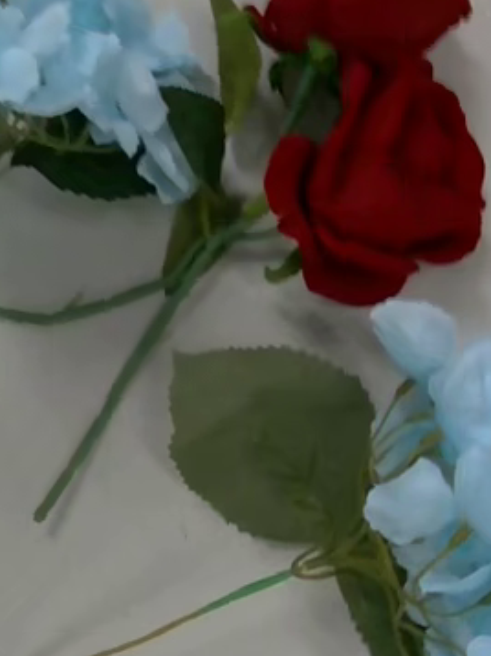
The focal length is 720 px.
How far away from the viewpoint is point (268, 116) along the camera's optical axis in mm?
358

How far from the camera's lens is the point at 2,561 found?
1.185 ft

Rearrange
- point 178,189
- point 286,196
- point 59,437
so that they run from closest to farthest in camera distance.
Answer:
point 286,196 < point 178,189 < point 59,437

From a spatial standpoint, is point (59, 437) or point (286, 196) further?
point (59, 437)

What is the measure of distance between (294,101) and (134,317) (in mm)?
125

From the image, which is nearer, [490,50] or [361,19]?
[361,19]

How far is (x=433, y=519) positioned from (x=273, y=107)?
214mm

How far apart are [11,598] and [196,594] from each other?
0.105 meters

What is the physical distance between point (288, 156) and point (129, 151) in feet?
0.236

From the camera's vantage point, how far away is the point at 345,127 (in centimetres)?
27.9

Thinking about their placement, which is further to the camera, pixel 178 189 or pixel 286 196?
pixel 178 189

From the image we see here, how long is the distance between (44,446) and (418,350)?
205 mm

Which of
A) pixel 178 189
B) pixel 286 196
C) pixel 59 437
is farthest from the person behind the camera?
pixel 59 437

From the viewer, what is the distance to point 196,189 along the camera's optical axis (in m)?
0.333

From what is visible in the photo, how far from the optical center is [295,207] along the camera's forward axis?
0.284m

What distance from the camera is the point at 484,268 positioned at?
0.313m

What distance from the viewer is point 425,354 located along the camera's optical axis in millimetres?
253

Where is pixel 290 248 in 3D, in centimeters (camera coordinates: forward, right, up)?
(34.2, 2.0, 3.6)

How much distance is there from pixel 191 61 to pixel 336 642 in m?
0.281

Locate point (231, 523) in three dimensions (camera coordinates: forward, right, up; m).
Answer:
(0.326, -0.006, -0.090)

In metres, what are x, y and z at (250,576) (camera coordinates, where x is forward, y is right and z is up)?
(0.319, 0.002, -0.113)

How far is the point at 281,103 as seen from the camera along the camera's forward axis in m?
0.357

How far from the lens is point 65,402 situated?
366 mm
